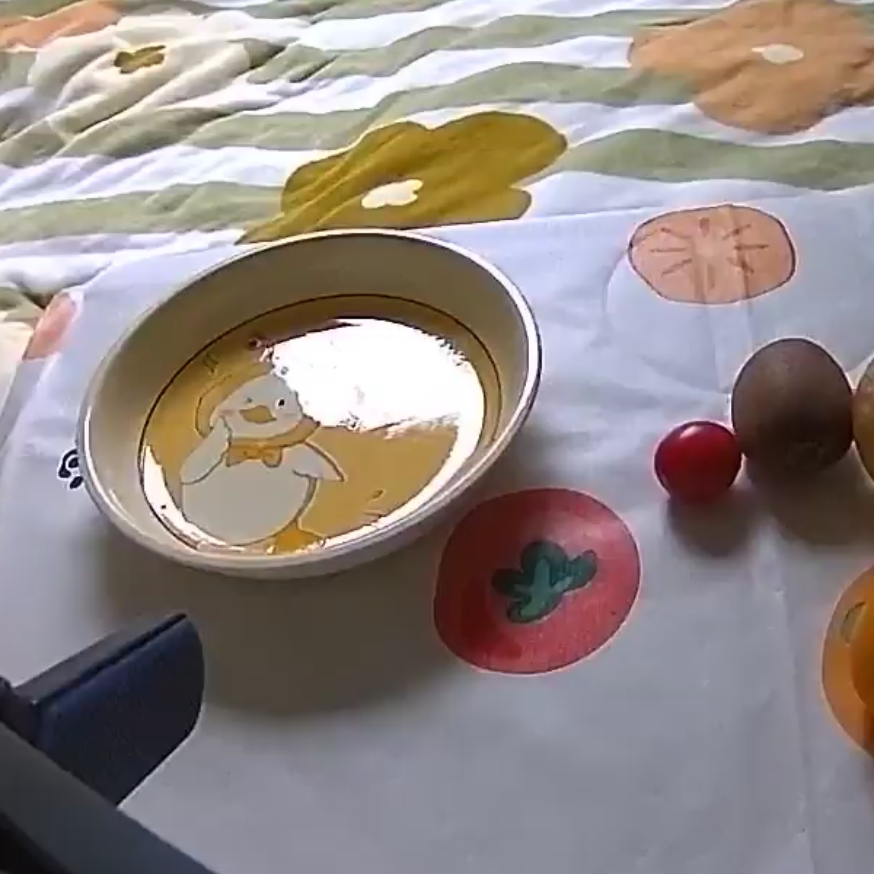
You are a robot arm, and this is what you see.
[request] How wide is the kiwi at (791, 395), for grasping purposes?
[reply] 5 cm, roughly.
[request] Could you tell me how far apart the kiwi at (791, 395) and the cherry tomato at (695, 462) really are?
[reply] 5 cm
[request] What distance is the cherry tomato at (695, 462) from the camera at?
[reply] Looks like 41 cm.
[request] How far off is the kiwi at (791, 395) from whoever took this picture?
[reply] Depth: 41 cm.
